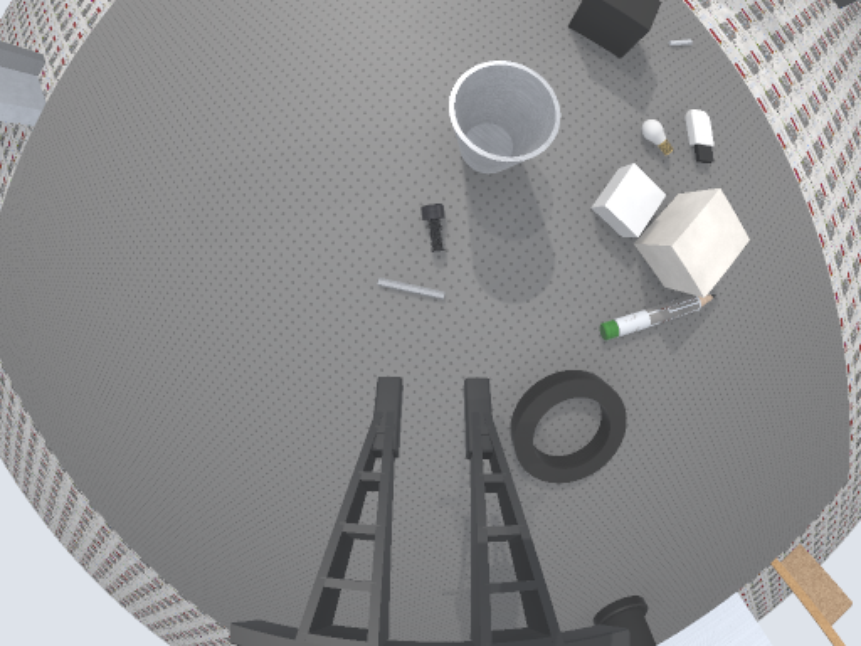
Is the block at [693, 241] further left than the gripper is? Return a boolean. false
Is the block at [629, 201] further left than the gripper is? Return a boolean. false
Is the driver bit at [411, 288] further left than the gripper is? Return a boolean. true
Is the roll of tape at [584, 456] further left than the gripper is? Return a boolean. false
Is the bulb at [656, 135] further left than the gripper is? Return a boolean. false
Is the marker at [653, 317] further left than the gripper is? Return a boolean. false
